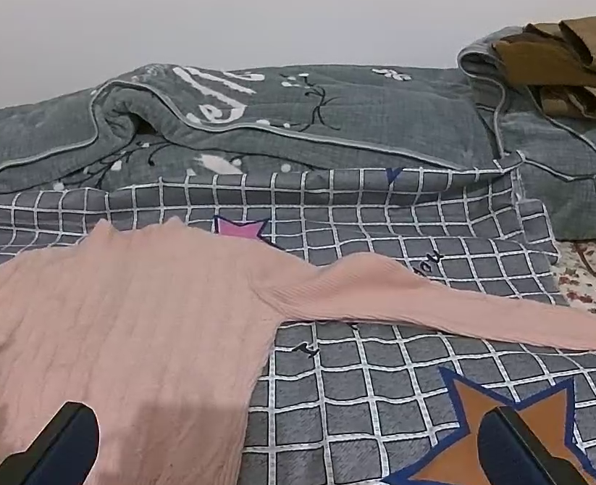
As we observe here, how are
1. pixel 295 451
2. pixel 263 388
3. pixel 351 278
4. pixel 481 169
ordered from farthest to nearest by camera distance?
pixel 481 169
pixel 351 278
pixel 263 388
pixel 295 451

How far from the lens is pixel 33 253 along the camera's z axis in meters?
0.55

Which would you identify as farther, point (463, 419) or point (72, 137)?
point (72, 137)

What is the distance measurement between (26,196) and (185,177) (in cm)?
27.0

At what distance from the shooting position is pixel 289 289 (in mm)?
486

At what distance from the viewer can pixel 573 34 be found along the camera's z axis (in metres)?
0.56

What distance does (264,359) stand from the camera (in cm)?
39.3

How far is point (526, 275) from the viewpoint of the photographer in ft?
1.73

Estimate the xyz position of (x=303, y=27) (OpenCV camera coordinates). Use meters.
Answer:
(0.015, -0.482, 0.925)

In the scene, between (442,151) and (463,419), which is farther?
(442,151)

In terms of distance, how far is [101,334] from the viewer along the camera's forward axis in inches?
16.39

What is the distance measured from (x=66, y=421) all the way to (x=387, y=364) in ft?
1.09

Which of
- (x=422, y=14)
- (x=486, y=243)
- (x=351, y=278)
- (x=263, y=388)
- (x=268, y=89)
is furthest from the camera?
(x=422, y=14)

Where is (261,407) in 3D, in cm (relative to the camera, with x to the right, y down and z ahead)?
(-2.9, 13.3, 34.6)

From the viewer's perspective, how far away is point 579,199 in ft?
1.95

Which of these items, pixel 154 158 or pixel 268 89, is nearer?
pixel 154 158

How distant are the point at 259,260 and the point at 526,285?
339 mm

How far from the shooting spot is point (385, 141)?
662 millimetres

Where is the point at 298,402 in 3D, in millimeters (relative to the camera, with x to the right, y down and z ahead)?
(0, 130, 348)

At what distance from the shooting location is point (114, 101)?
64.9 cm

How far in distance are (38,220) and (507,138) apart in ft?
2.45

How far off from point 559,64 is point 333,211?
425mm

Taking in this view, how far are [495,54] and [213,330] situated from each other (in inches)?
23.47
